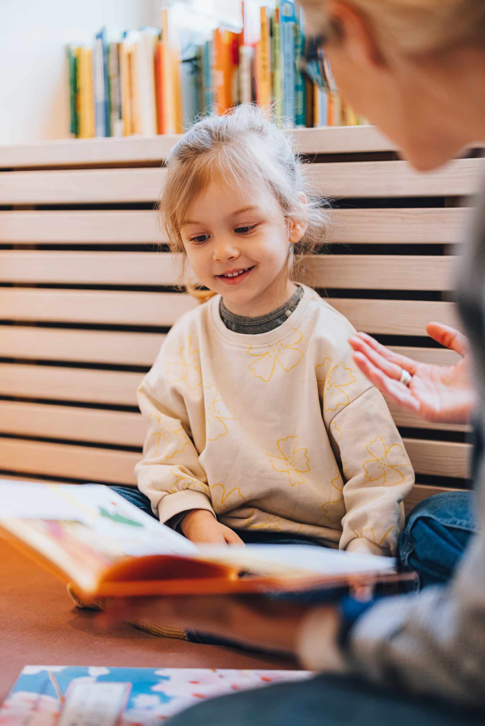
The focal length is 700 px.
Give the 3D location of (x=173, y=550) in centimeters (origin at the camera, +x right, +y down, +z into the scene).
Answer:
(-7, 19, 70)

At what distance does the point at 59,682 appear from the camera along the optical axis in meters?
0.88

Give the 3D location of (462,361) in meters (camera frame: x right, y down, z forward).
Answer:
(0.28, 0.00, 0.90)

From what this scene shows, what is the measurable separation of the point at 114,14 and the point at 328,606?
188 centimetres

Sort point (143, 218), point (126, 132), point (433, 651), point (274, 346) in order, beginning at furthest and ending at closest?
1. point (126, 132)
2. point (143, 218)
3. point (274, 346)
4. point (433, 651)

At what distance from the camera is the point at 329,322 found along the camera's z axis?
1.16 meters

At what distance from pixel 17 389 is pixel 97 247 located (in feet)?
1.22

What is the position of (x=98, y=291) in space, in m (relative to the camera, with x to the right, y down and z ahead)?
(-0.30, -0.15, 1.48)

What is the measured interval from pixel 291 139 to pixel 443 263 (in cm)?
34

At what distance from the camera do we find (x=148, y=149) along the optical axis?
1.38 metres

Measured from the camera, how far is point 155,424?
4.01ft

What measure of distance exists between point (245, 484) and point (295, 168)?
0.53 metres

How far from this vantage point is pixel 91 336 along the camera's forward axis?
1488 mm

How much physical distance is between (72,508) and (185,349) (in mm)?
522

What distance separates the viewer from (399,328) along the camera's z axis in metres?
1.24

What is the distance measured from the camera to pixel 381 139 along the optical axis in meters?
1.21

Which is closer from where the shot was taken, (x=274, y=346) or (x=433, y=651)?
(x=433, y=651)

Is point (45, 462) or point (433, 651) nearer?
point (433, 651)

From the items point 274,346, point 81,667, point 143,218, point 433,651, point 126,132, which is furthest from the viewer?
point 126,132

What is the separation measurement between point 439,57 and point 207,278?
2.08 ft

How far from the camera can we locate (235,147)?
110cm

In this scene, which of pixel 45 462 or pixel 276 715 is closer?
pixel 276 715

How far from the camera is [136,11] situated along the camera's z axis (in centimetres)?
201
